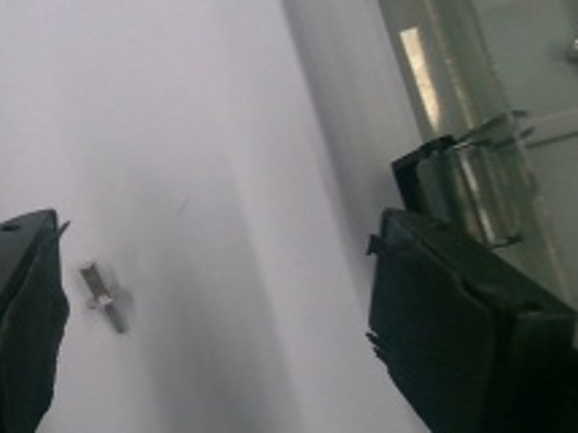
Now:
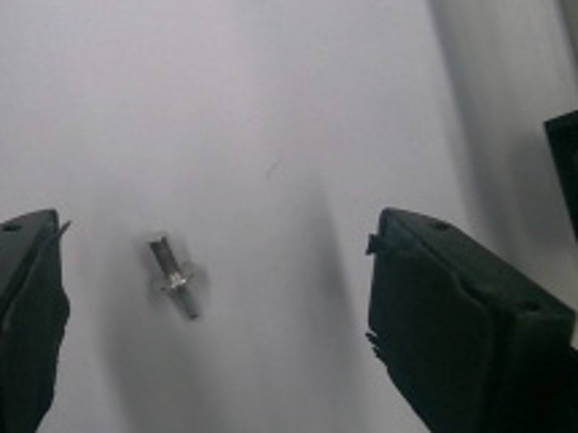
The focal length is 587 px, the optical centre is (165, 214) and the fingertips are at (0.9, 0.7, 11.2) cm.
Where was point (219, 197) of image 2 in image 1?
[139, 230]
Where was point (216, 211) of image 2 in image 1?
[137, 241]
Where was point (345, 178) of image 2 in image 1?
[245, 212]
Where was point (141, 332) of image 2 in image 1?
[78, 346]
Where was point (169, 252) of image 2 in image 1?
[97, 277]
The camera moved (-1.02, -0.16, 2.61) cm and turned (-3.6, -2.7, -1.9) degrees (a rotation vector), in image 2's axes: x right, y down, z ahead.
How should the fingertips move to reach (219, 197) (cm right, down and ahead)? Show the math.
Same point in image 1: (139, 230)
Lens distortion: small
Corrected for the turn = (139, 230) rotated by (3.6, 2.7, 1.9) degrees = (167, 193)
Shift in x = 167 - 219 = -52 px
Pixels from centre = 167 - 165 = 2 px
Depth = (focal length * move right - pixels from centre * move ahead) / shift = (587 * (-1.02) - 2 * 2.61) / (-52) = (-598.74 - 5.22) / (-52) = -603.96 / (-52) = 11.6 cm
Right of the camera = (x - centre x) * depth / focal length = (219 - 165) * 11.6 / 587 = 1.1 cm
Down from the camera = (y - centre y) * depth / focal length = (197 - 214) * 11.6 / 587 = -0.3 cm
Offset = (right, down, depth) - fingertips = (1.1, -0.3, 11.6) - (0.9, 0.7, 11.2) = (0.2, -1.0, 0.4) cm
Between the fingers? maybe
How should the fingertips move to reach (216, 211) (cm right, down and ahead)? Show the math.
Same point in image 1: (137, 241)
Lens distortion: small
Corrected for the turn = (137, 241) rotated by (3.6, 2.7, 1.9) degrees = (164, 204)
Shift in x = 164 - 216 = -52 px
Pixels from centre = 164 - 165 = -1 px
Depth = (focal length * move right - pixels from centre * move ahead) / shift = (587 * (-1.02) - (-1) * 2.61) / (-52) = (-598.74 - (-2.61)) / (-52) = -596.13 / (-52) = 11.5 cm
Right of the camera = (x - centre x) * depth / focal length = (216 - 165) * 11.5 / 587 = 1.0 cm
Down from the camera = (y - centre y) * depth / focal length = (211 - 214) * 11.5 / 587 = -0.1 cm
Offset = (right, down, depth) - fingertips = (1.0, -0.1, 11.5) - (0.9, 0.7, 11.2) = (0.1, -0.8, 0.3) cm
Between the fingers? yes
